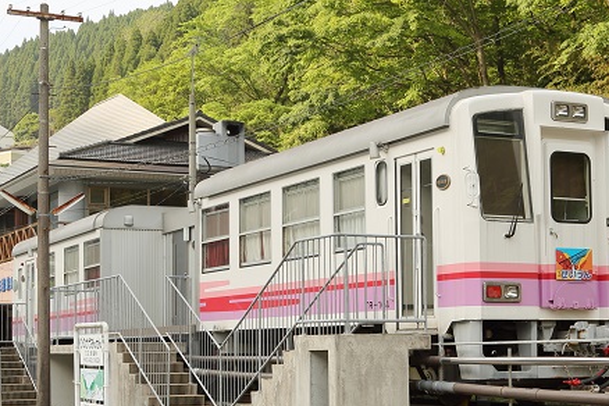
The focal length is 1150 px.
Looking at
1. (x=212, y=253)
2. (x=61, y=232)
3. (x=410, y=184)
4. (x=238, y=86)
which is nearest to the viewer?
(x=410, y=184)

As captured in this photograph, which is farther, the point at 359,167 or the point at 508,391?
the point at 359,167

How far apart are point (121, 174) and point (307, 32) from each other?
10.9 meters

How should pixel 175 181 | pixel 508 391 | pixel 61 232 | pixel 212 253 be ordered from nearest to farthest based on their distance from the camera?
1. pixel 508 391
2. pixel 212 253
3. pixel 61 232
4. pixel 175 181

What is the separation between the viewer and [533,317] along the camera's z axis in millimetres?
12993

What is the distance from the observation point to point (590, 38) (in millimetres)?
27195

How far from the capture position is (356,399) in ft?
40.7

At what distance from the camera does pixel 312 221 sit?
1542 cm

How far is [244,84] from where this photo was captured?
5281 centimetres

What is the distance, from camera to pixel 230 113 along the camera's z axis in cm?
5095

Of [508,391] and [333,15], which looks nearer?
[508,391]

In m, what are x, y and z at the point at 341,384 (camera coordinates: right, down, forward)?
(0.40, 1.96, 12.36)

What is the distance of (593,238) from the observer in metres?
13.7

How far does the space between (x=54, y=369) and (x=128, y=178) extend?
17.7m

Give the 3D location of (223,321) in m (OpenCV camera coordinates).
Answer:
(-1.26, 1.84, 17.67)

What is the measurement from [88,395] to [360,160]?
244 inches

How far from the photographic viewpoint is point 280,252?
16092 millimetres

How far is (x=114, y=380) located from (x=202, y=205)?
11.2 feet

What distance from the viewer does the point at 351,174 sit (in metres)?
14.6

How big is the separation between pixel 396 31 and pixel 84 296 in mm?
13916

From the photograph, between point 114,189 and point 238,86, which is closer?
point 114,189

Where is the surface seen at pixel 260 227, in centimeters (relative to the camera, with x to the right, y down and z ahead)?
(-64, 36, 1677)

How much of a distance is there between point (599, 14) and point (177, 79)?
31615 millimetres
